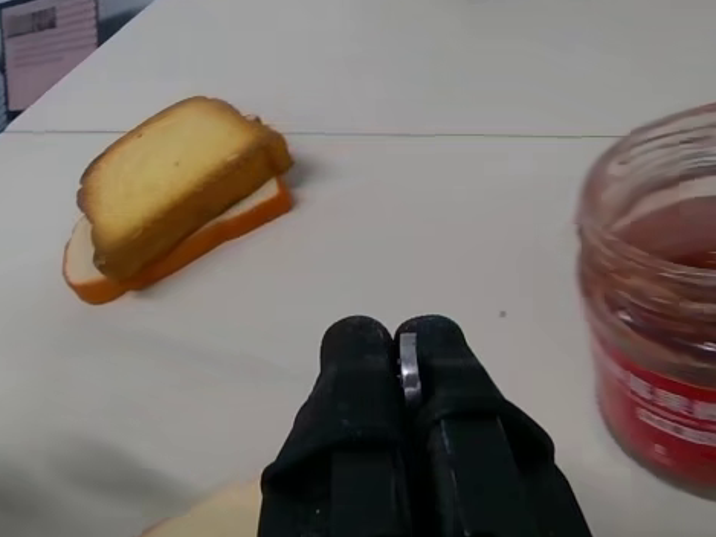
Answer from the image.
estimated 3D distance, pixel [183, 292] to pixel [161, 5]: 55.5 centimetres
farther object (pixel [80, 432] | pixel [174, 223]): Pixel [174, 223]
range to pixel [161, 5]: 72.5 centimetres
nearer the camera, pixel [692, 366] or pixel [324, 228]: Pixel [692, 366]
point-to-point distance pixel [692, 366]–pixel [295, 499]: 9.5 centimetres
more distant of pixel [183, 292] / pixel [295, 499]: Pixel [183, 292]
